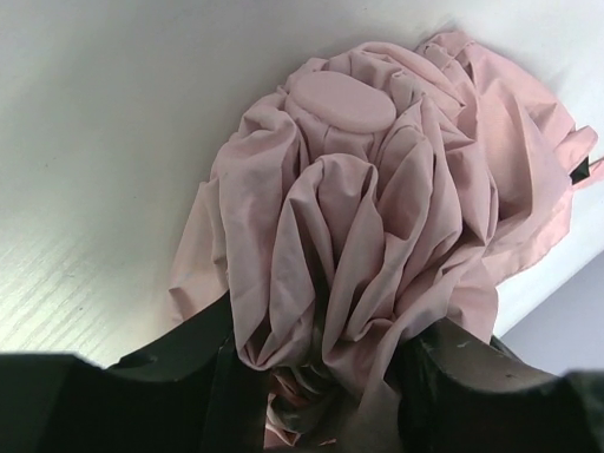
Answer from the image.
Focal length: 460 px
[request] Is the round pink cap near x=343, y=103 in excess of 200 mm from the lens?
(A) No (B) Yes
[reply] A
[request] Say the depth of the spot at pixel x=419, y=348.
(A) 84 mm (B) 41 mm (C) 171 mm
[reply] A
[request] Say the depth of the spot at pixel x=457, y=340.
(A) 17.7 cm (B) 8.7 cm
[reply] B
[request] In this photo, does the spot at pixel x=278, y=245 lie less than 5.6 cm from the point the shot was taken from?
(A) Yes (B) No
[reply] B
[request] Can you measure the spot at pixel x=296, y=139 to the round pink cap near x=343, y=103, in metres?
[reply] 0.015 m
